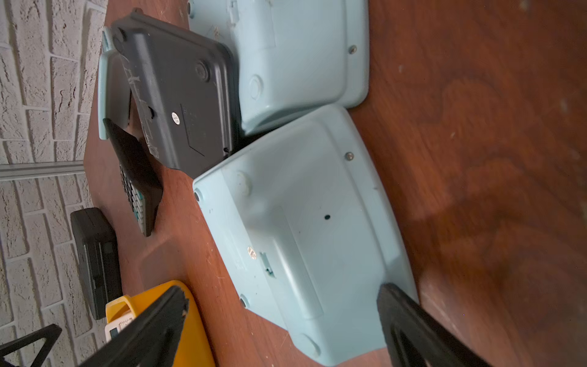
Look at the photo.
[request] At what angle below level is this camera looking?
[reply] 52°.
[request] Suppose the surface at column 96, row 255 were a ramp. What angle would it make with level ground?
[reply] 80°.
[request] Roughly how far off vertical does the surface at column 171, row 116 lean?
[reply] 69°.
